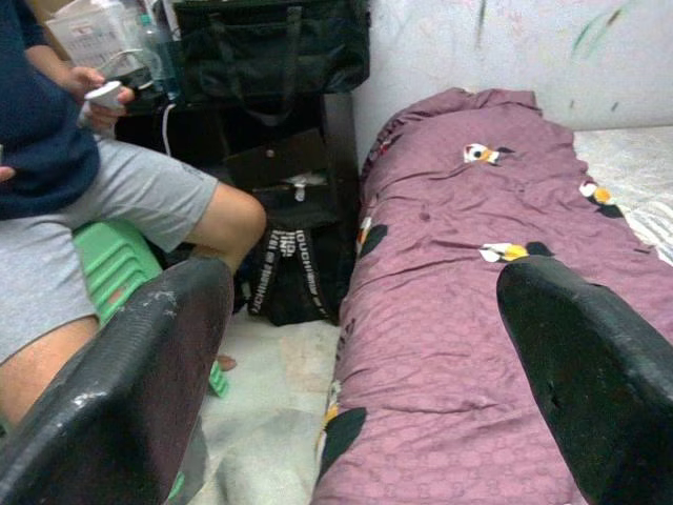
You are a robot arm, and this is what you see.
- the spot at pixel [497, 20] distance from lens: 1.17 m
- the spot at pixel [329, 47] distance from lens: 0.93 m
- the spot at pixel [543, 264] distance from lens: 0.09 m
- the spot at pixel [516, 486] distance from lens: 0.39 m
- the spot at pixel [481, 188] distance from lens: 0.93 m
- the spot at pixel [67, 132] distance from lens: 0.66 m
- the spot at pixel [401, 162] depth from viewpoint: 1.08 m
